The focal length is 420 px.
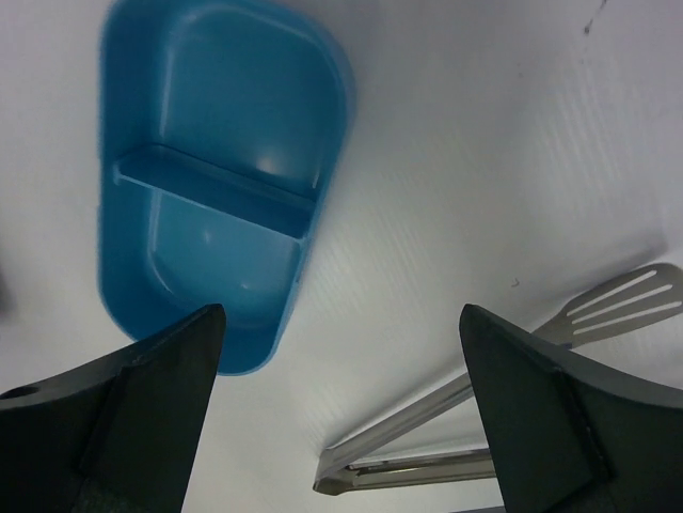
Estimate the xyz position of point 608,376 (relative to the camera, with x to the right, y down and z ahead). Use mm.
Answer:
(53, 23, 84)

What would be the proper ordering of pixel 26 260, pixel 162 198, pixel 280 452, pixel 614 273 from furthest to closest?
1. pixel 280 452
2. pixel 26 260
3. pixel 162 198
4. pixel 614 273

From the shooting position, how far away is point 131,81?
0.190 metres

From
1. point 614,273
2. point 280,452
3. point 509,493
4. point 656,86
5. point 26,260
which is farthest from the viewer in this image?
point 280,452

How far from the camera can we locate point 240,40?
0.190m

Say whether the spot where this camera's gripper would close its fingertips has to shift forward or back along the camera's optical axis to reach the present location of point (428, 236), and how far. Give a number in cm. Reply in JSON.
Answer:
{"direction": "forward", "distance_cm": 7.1}

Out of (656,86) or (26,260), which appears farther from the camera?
(26,260)

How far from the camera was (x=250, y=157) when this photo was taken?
0.216 m

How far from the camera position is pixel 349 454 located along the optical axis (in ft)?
0.967

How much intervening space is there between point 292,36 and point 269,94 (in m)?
0.028

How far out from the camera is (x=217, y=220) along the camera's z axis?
234 millimetres

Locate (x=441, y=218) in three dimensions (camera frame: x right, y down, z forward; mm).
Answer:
(49, -22, 214)

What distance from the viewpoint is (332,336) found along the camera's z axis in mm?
263

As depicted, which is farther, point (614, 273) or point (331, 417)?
point (331, 417)

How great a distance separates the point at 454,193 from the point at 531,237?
0.151 feet

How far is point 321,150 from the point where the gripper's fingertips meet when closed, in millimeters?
95

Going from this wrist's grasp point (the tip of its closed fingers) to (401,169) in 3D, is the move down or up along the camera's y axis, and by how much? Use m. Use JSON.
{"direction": "up", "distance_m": 0.064}

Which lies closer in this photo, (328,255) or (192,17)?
(192,17)

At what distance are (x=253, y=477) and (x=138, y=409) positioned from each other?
303mm

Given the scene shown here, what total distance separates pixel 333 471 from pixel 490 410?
22.0 cm

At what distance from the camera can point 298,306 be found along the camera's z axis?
257 millimetres

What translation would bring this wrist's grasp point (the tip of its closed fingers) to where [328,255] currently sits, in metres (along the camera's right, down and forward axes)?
(-0.008, -0.022, 0.087)

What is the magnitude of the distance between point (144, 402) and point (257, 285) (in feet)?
0.525

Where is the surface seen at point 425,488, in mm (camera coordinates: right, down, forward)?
(61, 175, 320)

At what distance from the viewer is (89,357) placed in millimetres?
315

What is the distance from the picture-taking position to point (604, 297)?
0.715 feet

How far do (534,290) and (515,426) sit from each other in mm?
137
